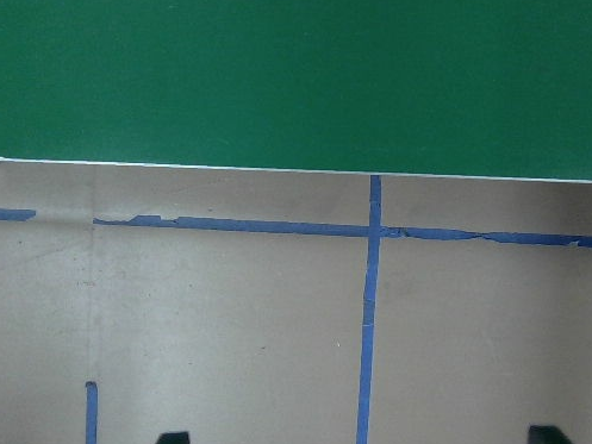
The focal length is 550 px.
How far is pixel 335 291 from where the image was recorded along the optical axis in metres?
0.494

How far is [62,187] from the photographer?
0.499m

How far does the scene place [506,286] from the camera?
48.8cm

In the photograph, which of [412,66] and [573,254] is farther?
[573,254]

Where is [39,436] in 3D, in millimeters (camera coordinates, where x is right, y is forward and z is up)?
(-234, 507, -196)

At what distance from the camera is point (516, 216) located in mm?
486

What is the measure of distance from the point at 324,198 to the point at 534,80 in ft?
0.629

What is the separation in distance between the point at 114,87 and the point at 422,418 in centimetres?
38.2

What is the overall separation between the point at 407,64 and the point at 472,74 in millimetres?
49

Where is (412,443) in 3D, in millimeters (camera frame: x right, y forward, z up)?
(106, 496, -202)

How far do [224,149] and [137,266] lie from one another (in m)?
0.151

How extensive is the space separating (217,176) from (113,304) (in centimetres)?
14.8

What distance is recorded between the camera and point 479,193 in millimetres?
487

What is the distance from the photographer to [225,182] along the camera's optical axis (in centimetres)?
49.4

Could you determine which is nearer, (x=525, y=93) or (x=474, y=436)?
(x=525, y=93)

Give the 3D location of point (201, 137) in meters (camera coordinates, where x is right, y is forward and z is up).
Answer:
(-0.070, 0.421, 0.063)

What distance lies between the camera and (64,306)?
1.649 ft

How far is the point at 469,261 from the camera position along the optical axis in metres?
0.489

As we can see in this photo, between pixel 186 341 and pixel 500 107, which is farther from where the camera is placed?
pixel 186 341

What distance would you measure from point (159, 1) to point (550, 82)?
29.8 centimetres

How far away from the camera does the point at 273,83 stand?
0.419m
